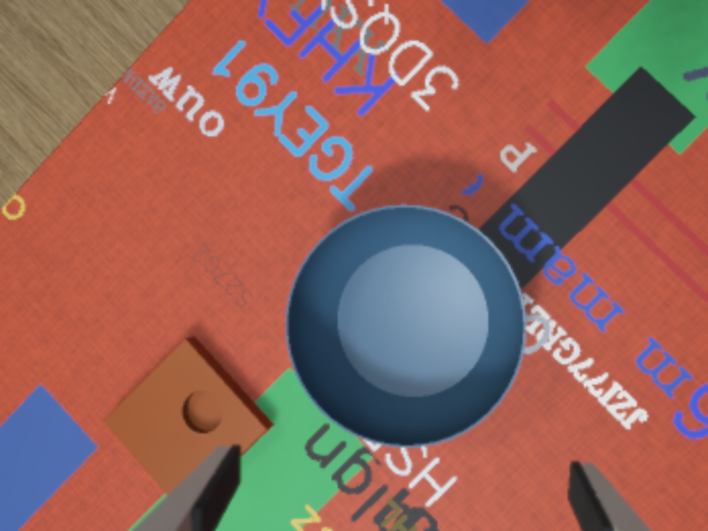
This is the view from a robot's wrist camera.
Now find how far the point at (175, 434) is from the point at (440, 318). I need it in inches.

6.0

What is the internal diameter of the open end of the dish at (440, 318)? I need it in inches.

4.4

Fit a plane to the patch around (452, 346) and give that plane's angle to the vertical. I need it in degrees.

90

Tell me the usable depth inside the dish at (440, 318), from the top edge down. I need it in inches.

1.4

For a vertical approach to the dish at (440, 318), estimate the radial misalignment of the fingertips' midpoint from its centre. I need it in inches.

1.2

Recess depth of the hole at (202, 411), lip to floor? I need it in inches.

0.3

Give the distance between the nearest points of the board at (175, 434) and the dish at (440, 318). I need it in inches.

1.6

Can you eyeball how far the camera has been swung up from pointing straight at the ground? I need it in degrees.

11

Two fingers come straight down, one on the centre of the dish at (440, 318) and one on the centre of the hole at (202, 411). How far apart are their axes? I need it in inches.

4.7

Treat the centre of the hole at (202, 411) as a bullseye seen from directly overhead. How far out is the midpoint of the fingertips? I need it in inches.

5.2

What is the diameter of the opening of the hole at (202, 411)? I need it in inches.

0.9

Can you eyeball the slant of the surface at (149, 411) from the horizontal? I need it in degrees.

0

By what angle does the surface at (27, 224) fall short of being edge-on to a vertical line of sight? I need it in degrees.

90

